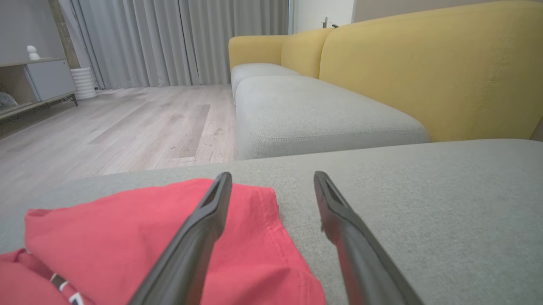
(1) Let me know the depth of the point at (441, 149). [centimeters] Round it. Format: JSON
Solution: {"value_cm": 37}
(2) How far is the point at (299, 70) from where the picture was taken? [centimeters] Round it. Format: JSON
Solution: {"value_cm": 181}
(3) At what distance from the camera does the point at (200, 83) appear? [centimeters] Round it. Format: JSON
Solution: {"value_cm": 324}
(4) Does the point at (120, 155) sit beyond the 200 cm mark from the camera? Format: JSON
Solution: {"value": false}
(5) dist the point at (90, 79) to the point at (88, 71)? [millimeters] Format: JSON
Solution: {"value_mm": 86}
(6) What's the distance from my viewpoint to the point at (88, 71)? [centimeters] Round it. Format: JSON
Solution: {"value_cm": 231}
